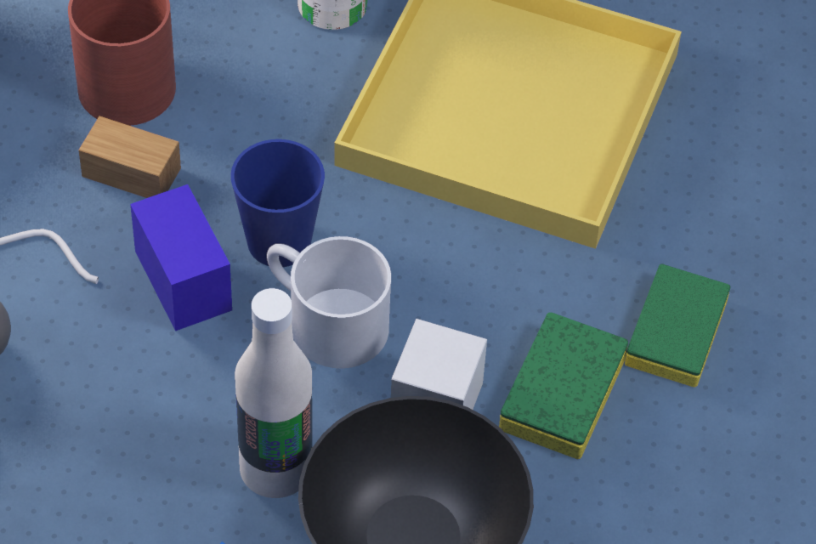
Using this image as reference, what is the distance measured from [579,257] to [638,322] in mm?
100

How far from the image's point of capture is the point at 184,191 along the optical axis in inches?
80.75

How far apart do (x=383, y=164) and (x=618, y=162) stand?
21.6 centimetres

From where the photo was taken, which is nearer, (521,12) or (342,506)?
(342,506)

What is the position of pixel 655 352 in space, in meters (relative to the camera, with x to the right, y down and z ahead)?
(0.210, 0.068, 2.020)

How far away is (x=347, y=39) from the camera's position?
2.251 meters

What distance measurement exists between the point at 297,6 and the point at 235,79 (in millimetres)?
108

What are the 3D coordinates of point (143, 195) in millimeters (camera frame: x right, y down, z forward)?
(-237, -69, 2129)

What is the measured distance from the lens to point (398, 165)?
2.125 meters

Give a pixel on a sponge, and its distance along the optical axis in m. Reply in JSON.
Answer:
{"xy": [563, 385], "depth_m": 1.992}

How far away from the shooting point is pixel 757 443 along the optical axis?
199.8cm

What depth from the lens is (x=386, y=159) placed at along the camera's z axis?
6.971ft

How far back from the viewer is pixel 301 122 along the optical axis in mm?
2189

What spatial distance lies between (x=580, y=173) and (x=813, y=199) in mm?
211

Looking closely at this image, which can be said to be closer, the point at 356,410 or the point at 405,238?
the point at 356,410

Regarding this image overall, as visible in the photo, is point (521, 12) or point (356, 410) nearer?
point (356, 410)

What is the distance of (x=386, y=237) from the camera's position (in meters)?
2.114

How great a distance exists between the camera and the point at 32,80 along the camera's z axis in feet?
7.248

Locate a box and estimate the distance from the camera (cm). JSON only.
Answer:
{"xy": [440, 365], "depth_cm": 195.3}
